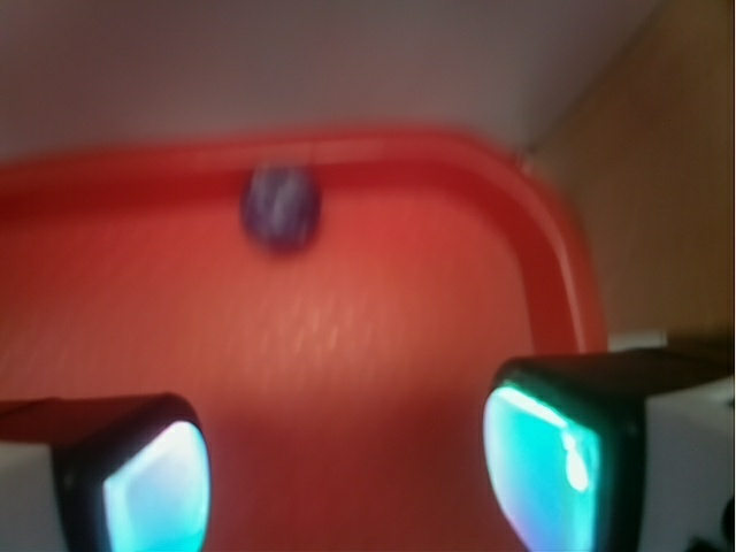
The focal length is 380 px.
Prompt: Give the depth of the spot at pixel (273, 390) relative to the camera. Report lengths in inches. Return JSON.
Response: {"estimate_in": 5.0}

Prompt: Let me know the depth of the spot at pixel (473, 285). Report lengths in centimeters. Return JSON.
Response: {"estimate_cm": 13.8}

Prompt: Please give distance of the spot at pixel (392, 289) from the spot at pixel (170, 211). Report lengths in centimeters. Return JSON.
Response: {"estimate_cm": 8.7}

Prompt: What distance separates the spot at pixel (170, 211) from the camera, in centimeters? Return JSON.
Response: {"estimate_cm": 13.9}

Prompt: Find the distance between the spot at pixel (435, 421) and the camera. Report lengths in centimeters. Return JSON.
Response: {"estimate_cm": 12.8}

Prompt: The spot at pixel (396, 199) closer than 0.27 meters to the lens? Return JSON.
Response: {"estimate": true}

